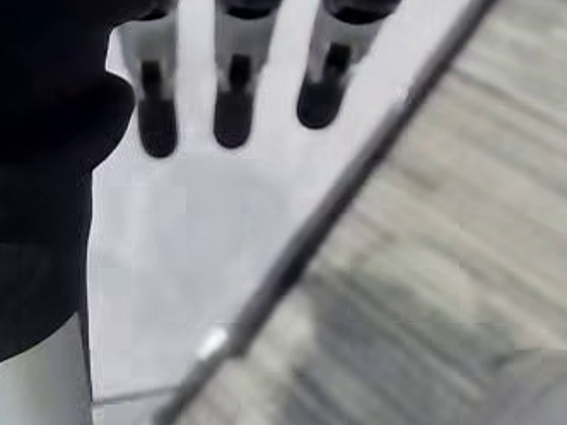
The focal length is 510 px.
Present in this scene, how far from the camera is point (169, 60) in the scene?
13.2 cm

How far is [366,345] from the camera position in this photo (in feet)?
1.897

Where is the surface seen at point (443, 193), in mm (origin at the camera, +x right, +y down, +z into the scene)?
(169, -20, 572)

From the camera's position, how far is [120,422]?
0.552 meters

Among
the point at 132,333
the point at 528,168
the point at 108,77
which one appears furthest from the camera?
the point at 528,168

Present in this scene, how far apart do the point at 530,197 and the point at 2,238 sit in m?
0.552

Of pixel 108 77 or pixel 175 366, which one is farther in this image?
pixel 175 366

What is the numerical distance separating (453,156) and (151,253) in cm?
34.8

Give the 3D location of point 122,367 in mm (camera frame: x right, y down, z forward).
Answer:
(-152, 146, 473)

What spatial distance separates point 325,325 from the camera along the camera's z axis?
0.599 metres

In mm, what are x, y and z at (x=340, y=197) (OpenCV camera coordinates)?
(65, -18, 604)

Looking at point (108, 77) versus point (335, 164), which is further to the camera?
point (335, 164)

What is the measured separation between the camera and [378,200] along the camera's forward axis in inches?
23.55

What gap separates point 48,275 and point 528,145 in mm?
558

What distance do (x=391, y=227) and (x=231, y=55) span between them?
0.481 metres

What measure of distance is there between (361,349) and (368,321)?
0.101 ft

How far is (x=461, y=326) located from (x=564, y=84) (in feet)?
0.861

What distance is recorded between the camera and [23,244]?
65mm

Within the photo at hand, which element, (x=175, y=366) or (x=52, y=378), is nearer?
(x=52, y=378)

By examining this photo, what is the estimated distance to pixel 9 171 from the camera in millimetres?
56

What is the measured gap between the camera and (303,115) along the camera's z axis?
0.182 metres

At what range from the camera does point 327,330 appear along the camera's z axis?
0.597m

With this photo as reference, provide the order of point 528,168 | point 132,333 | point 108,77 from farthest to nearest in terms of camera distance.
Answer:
point 528,168, point 132,333, point 108,77
